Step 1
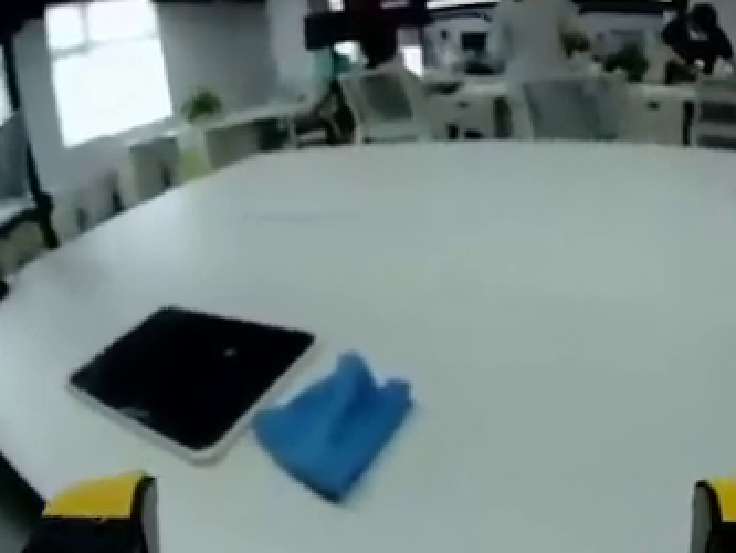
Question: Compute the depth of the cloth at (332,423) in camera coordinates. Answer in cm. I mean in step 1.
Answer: The image puts the cloth at (332,423) at a depth of 29.4cm.

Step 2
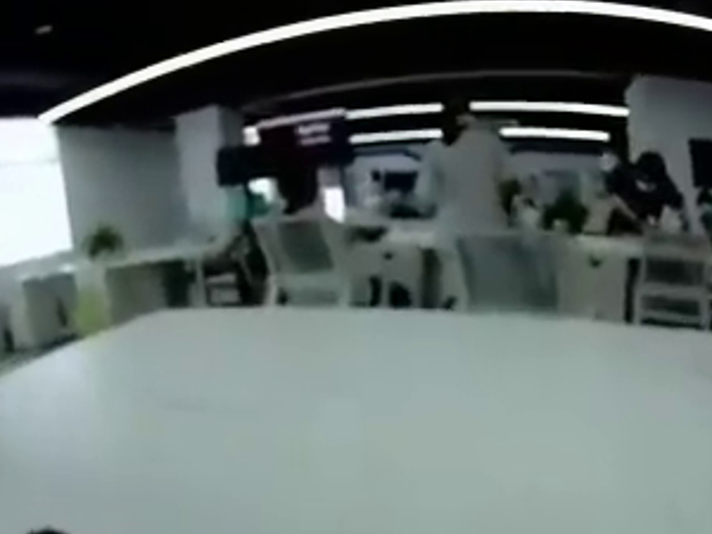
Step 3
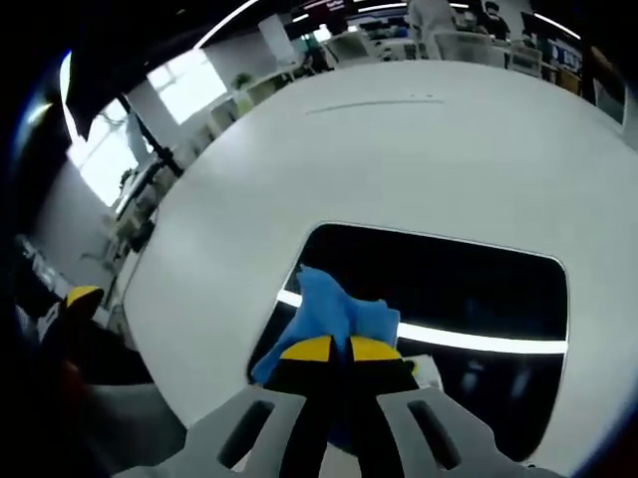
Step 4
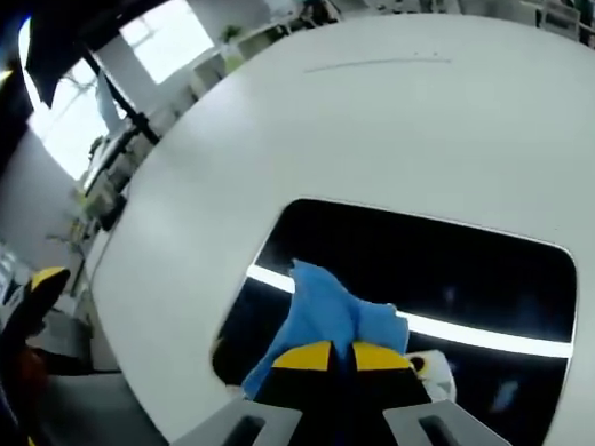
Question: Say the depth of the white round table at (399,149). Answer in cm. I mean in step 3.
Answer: The camera is separated from the white round table at (399,149) by 23.0cm.

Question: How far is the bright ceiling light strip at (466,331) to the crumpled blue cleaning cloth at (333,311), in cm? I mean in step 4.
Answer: The Euclidean distance from the bright ceiling light strip at (466,331) to the crumpled blue cleaning cloth at (333,311) measures 7.5cm.

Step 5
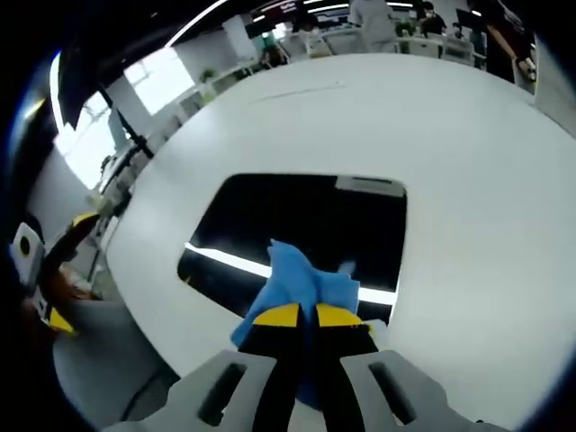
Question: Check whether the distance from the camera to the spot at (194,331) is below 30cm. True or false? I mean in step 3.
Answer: True.

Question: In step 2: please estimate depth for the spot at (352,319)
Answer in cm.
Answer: The depth of the spot at (352,319) is 112.6cm.

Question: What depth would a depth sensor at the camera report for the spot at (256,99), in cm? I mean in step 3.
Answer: The image puts the spot at (256,99) at a depth of 290.5cm.

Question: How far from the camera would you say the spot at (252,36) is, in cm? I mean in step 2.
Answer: The spot at (252,36) sits 421.7cm from the camera.

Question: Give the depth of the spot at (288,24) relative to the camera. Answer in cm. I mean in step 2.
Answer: The range from the camera to the spot at (288,24) is 408.9cm.

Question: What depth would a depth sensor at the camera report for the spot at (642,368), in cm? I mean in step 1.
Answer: The range from the camera to the spot at (642,368) is 30.4cm.

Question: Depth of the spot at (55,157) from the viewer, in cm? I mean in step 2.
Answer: Relative to the camera, the spot at (55,157) sits at a depth of 500.7cm.

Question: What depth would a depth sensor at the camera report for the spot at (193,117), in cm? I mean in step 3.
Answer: The depth at the spot at (193,117) is 317.9cm.

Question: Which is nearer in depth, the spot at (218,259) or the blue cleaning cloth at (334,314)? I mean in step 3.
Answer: Comparing how far the spot at (218,259) and the blue cleaning cloth at (334,314) are from the camera, the nearer is the blue cleaning cloth at (334,314).

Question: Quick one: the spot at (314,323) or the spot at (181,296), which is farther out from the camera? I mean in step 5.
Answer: For the spot at (181,296) versus the spot at (314,323), the deeper object is the spot at (181,296).

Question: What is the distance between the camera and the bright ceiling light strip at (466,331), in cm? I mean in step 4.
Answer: The z-distance from the camera to the bright ceiling light strip at (466,331) is 9.6cm.

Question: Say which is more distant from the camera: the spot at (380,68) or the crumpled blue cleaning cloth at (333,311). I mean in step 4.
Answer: Looking at the spot at (380,68) and the crumpled blue cleaning cloth at (333,311), the one further back is the spot at (380,68).

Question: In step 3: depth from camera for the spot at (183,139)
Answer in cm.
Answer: Along the camera's viewing axis, the spot at (183,139) is 324.0cm out.

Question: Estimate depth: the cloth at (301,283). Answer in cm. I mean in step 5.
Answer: The depth at the cloth at (301,283) is 11.3cm.

